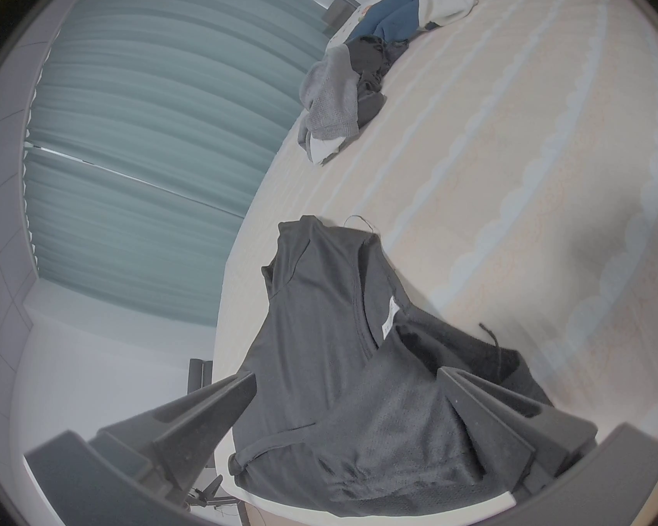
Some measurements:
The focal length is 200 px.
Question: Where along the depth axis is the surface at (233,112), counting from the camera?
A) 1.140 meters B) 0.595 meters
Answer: A

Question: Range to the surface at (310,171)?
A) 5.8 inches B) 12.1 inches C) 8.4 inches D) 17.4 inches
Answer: D

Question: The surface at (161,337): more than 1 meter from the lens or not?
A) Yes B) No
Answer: A

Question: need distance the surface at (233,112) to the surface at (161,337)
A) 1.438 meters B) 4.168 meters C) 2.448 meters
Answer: C

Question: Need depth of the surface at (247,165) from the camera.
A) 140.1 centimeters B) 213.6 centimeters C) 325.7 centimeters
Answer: A

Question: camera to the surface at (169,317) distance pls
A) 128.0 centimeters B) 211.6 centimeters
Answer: B

